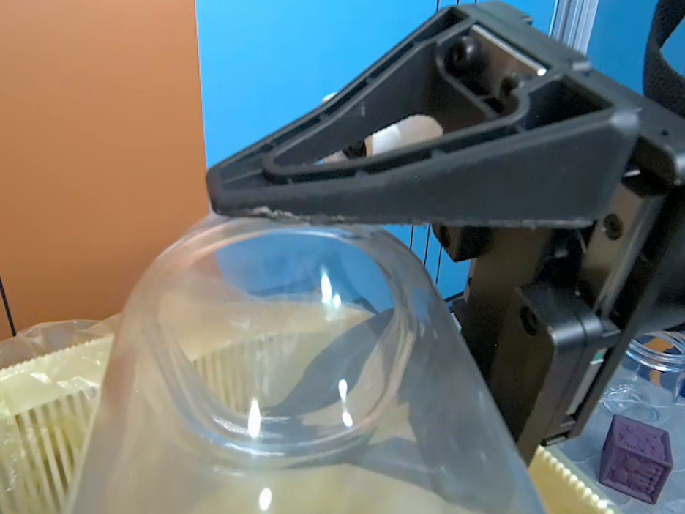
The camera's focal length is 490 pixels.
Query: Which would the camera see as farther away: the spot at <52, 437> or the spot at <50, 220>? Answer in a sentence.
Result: Of the two, the spot at <52, 437> and the spot at <50, 220>, the farther is the spot at <50, 220>.
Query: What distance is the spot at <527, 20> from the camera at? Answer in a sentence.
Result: Judging by eye, the spot at <527, 20> is 12 centimeters from the camera.
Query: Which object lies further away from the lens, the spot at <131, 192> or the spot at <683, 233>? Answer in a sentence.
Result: Of the spot at <131, 192> and the spot at <683, 233>, the one farther from the camera is the spot at <131, 192>.
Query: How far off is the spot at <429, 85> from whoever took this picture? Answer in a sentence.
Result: From where the picture was taken, the spot at <429, 85> is about 13 centimeters away.
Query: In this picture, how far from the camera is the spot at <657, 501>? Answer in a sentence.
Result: The range from the camera to the spot at <657, 501> is 54 centimeters.
